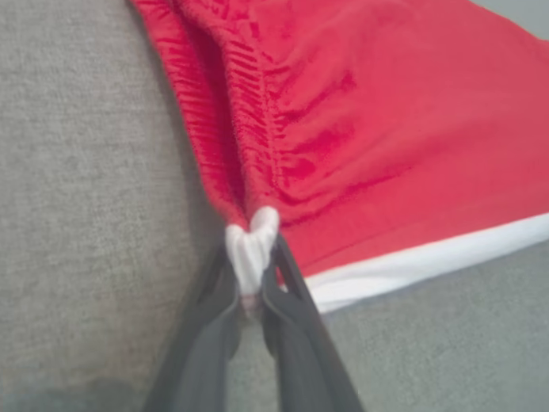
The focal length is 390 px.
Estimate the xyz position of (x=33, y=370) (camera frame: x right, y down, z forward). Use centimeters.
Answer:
(-5.9, 4.1, 9.5)

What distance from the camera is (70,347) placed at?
10.0cm

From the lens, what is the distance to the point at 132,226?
0.116 m

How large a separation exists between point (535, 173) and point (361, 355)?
0.408 ft

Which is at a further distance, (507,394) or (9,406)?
(507,394)

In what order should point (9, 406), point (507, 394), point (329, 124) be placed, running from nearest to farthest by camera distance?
point (9, 406) → point (329, 124) → point (507, 394)

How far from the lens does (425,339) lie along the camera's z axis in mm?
161

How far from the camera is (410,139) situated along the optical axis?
0.167m

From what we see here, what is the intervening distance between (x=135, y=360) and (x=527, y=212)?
6.38 inches

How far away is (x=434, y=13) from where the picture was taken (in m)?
0.238

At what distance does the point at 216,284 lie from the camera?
3.23 inches

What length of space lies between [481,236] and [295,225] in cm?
7.4

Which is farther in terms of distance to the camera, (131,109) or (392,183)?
(392,183)

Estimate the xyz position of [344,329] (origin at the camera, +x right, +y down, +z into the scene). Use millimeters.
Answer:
(25, 44, 143)

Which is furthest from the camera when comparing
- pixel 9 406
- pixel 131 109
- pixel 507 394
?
pixel 507 394

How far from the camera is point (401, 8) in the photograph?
218 millimetres

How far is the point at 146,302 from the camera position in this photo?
4.42 inches

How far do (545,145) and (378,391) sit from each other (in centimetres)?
15.5

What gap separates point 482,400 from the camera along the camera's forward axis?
0.167 m

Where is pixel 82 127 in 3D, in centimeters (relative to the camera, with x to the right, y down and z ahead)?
(-5.9, -2.4, 11.7)

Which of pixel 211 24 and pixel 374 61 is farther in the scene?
pixel 374 61

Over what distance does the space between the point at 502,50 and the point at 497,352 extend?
0.183 meters

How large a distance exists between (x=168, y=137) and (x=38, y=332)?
2.69 inches
